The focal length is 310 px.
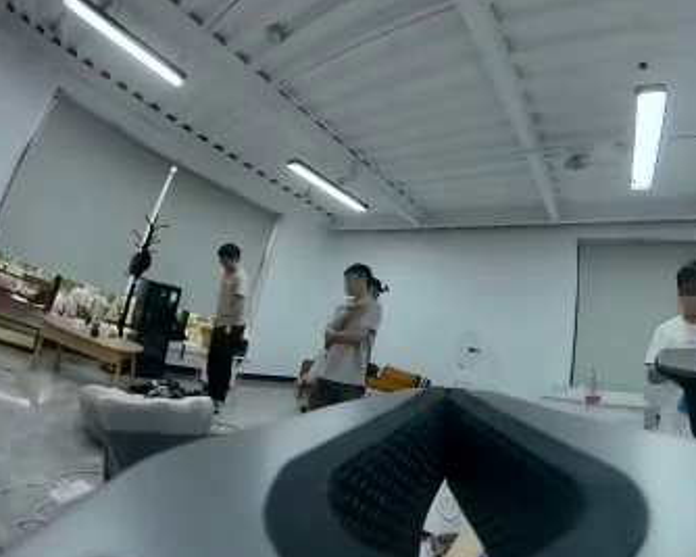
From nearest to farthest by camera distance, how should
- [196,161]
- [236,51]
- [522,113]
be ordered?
[522,113] → [236,51] → [196,161]

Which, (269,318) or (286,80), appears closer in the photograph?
(286,80)

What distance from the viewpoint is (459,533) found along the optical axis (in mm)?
445

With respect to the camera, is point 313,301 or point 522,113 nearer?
point 522,113

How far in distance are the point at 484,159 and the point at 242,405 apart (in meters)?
3.617

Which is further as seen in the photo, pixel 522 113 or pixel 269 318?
pixel 269 318

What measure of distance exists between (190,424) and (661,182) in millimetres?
4471

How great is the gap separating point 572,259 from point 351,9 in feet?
11.036

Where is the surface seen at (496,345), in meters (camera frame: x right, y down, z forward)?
(1.699, 0.828, 3.393)

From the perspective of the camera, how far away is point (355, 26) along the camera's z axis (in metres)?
1.688

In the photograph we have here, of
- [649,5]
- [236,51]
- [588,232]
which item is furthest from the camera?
[588,232]

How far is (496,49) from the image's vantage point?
4.411 feet

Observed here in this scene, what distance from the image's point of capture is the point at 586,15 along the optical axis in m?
1.004

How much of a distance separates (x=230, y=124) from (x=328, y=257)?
269.9 centimetres

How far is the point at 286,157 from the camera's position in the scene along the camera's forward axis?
12.697ft

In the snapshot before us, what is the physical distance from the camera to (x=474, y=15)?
1.185 meters

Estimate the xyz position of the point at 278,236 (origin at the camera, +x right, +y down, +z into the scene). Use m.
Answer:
(-1.074, -0.622, 4.922)

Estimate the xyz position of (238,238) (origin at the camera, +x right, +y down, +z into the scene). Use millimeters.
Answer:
(-1599, -549, 4671)

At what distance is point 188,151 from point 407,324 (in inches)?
144.06

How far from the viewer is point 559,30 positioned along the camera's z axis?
3.826 ft

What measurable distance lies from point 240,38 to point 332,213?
356.4 cm

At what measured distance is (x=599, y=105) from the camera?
5.027 ft

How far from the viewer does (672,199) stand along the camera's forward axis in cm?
212.6
